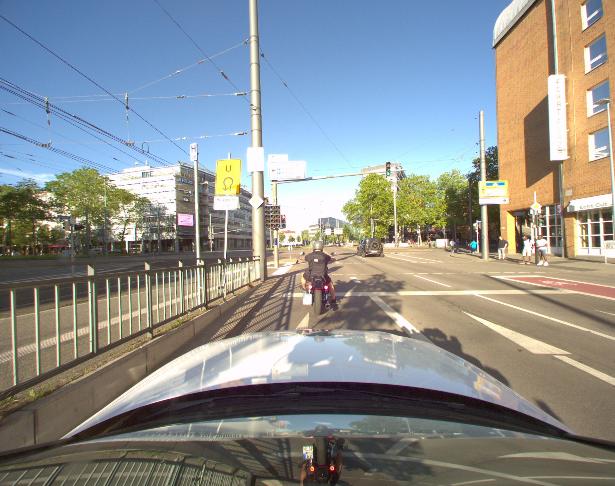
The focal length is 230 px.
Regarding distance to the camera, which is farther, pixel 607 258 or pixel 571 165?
pixel 571 165

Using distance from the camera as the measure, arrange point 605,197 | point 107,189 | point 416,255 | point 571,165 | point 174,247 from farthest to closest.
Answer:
1. point 174,247
2. point 107,189
3. point 416,255
4. point 571,165
5. point 605,197

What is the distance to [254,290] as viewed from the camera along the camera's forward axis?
22.7 feet

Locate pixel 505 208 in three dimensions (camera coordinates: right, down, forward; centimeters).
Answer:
(1772, -300, 2111)

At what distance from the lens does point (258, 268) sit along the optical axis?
8.52m

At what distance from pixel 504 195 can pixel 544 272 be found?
9462 millimetres

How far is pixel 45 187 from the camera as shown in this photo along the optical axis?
47635 mm

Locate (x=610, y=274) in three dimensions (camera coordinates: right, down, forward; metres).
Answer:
(12.80, 1.41, 9.85)

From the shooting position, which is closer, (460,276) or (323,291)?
(323,291)

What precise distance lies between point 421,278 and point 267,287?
629 centimetres

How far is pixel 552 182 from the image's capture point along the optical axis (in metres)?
16.9

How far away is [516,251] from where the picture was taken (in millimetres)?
20688

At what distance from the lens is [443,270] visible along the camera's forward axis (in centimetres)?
1200

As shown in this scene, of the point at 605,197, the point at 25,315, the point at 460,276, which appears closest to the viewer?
the point at 25,315

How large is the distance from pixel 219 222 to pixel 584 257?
80.4 meters

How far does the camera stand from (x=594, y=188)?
562 inches

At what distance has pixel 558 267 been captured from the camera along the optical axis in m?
12.4

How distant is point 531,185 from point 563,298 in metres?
17.7

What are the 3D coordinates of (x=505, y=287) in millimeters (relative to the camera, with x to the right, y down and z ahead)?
(6315, 1475, 7522)

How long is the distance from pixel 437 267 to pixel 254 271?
36.3 feet

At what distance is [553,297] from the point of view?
613 centimetres

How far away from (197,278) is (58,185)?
68.1 m
